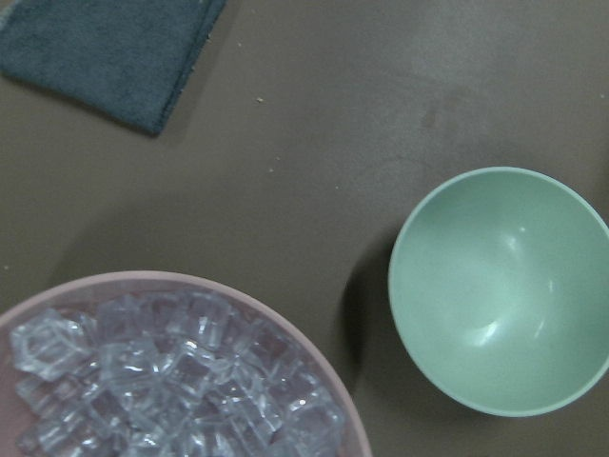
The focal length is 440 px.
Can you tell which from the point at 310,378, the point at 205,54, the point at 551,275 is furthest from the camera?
the point at 205,54

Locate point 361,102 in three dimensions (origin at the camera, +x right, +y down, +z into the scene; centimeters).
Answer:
(3.9, -8.8, 31.1)

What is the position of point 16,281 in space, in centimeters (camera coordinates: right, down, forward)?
(-18.6, 3.5, 28.3)

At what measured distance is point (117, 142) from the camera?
297 mm

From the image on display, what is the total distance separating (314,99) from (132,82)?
122 mm

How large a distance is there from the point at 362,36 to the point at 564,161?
0.170 metres

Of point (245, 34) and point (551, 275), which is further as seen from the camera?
point (245, 34)

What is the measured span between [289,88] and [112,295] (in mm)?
181

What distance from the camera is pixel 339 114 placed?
30.8 centimetres

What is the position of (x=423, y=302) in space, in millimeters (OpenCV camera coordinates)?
(76, 49, 285)

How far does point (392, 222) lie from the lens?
30.2 centimetres

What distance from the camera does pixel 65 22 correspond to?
0.295 meters

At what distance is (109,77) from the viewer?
29.1cm

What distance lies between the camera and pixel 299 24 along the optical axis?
1.033 ft

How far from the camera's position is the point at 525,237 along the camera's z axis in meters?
0.286

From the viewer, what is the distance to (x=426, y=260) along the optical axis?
0.287m

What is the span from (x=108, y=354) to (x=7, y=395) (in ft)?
0.193

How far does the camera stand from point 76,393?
227 millimetres

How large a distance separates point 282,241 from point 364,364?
3.83 inches

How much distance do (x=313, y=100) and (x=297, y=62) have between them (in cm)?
3.0

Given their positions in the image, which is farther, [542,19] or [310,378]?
[542,19]

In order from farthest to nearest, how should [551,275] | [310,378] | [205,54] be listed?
[205,54] → [551,275] → [310,378]

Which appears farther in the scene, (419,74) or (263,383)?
(419,74)
